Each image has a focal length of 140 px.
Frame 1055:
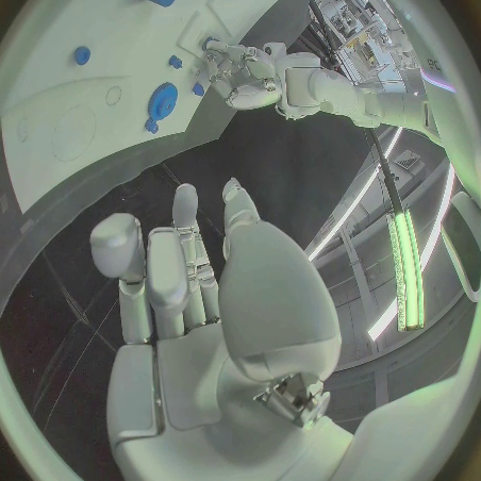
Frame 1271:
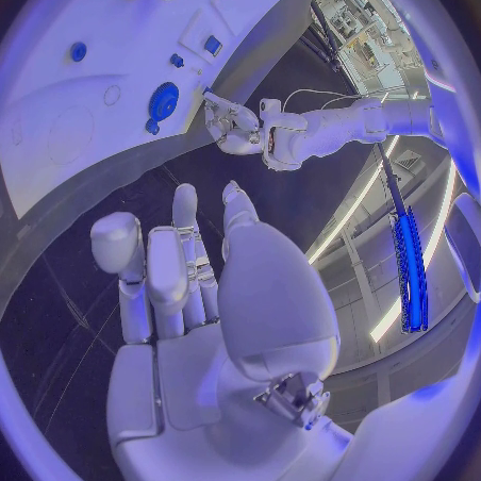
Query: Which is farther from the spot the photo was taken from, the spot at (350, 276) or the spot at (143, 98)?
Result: The more distant is the spot at (350, 276).
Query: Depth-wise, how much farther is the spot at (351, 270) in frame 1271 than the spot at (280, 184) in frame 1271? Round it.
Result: Close to 118 cm.
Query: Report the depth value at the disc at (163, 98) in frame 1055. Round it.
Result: Maybe 17 cm.
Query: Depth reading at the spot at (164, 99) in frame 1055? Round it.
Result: About 18 cm from the camera.
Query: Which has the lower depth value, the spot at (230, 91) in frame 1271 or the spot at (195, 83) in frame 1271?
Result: Closer: the spot at (195, 83) in frame 1271
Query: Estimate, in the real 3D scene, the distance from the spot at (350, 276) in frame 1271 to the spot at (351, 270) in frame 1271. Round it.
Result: About 9 cm.
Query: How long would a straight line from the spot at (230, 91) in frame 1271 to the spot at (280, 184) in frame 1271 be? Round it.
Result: Looks like 77 cm.
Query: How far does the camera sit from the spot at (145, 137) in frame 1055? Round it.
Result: Maybe 22 cm.
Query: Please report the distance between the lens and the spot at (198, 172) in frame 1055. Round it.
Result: It's about 90 cm away.
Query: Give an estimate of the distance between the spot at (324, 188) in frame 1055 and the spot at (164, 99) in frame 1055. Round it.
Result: Estimated: 132 cm.
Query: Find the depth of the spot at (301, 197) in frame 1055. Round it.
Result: That's 115 cm.
